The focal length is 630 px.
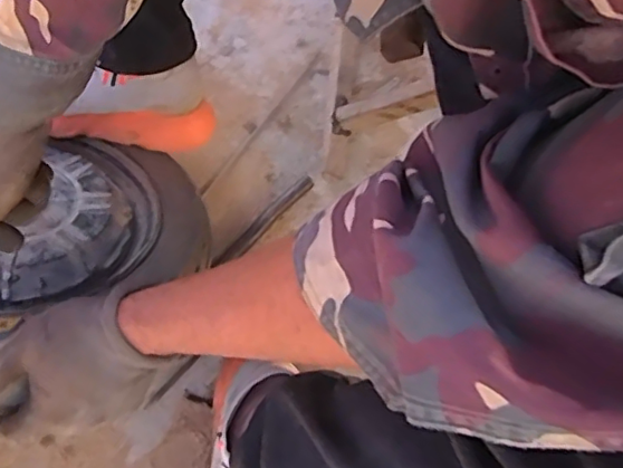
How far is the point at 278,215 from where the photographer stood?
0.717m

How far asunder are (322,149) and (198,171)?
0.149 meters

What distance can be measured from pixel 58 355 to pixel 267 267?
15.7 centimetres

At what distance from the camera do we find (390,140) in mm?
779

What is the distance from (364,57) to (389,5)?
0.451 m

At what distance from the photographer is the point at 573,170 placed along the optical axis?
0.769 feet

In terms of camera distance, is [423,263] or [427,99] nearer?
[423,263]

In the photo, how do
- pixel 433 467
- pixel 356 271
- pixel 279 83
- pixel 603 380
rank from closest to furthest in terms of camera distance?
1. pixel 603 380
2. pixel 356 271
3. pixel 433 467
4. pixel 279 83

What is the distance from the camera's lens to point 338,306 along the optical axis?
31.2cm

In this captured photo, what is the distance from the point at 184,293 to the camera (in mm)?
391

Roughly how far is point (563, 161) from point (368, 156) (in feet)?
1.752

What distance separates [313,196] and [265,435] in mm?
325

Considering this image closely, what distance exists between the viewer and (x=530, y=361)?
25.2 centimetres

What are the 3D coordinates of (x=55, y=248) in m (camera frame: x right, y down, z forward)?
(-0.212, 0.012, 0.497)

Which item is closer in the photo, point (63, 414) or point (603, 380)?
point (603, 380)

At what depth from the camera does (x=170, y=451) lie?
63.0cm

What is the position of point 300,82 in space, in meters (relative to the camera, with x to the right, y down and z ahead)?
(-0.016, -0.188, 0.785)

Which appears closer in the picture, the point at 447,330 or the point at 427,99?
the point at 447,330

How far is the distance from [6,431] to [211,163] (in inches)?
15.69

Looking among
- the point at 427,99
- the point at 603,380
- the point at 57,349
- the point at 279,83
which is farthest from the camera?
the point at 279,83

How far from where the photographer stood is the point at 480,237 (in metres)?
0.243

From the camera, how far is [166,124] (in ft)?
2.046

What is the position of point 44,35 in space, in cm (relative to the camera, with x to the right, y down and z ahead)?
(-14.8, -11.1, 33.0)
